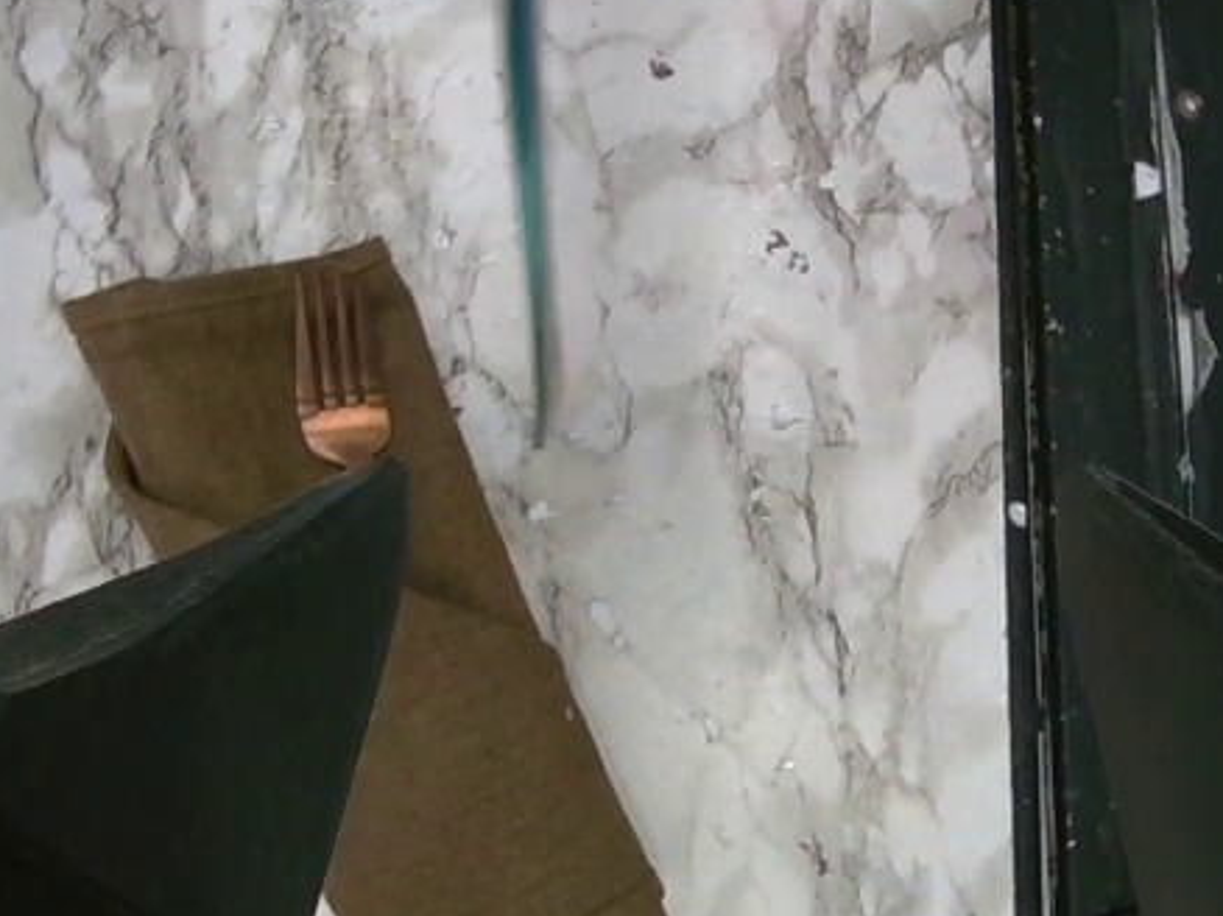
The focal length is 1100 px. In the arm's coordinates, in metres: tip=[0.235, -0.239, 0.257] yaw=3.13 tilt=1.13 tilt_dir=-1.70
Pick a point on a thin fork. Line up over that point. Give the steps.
Thin fork: at (339, 389)
Spot straight below the gripper: (585, 574)
Gap right in the image ≈ -0.083 m
Gap up in the image ≈ 0.056 m
Image right, in the arm's axes = (cos(yaw), sin(yaw)) = (cos(3.13), sin(3.13)) = (-1.000, 0.012)
Image up, in the arm's axes = (-sin(yaw), cos(yaw)) = (-0.012, -1.000)
Move = gap right * image right + gap up * image up = -0.083 * (-1.000, 0.012) + 0.056 * (-0.012, -1.000) = (0.082, -0.057) m
New position = tip + move = (0.235, -0.239) + (0.082, -0.057) = (0.317, -0.296) m
Distance to move = sqrt(0.082^2 + (-0.057)^2) = 0.100 m
Lined up before the move (within 0.02 m)? 0.100 >= 0.02, so no
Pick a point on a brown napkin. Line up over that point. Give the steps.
Brown napkin: at (487, 869)
Spot straight below the gripper: (585, 574)
Gap right in the image ≈ -0.028 m
Gap up in the image ≈ -0.088 m
Image right, in the arm's axes = (cos(yaw), sin(yaw)) = (cos(3.13), sin(3.13)) = (-1.000, 0.012)
Image up, in the arm's axes = (-sin(yaw), cos(yaw)) = (-0.012, -1.000)
Move = gap right * image right + gap up * image up = -0.028 * (-1.000, 0.012) + (-0.088) * (-0.012, -1.000) = (0.029, 0.088) m
New position = tip + move = (0.235, -0.239) + (0.029, 0.088) = (0.264, -0.151) m
Distance to move = sqrt(0.029^2 + 0.088^2) = 0.093 m
Lined up before the move (within 0.02 m)? 0.093 >= 0.02, so no
